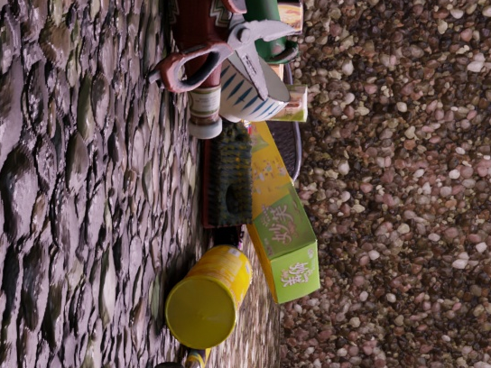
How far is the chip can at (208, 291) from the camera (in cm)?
90.3
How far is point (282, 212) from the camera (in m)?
1.11
